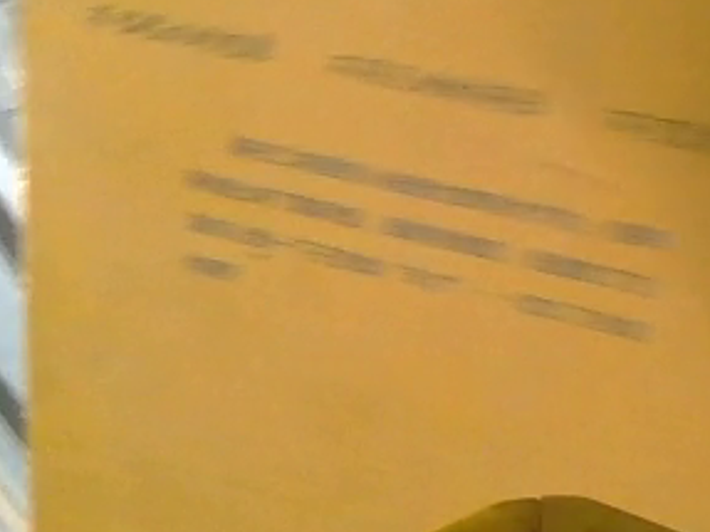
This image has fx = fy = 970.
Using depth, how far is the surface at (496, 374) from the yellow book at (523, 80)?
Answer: 4.7 centimetres
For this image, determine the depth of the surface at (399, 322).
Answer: 15.7 centimetres
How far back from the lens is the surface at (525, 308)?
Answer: 14.7 centimetres
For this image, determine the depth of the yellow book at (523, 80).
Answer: 13.3 centimetres
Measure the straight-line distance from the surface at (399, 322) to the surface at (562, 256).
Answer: 3.1 centimetres
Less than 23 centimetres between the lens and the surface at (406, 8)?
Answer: yes
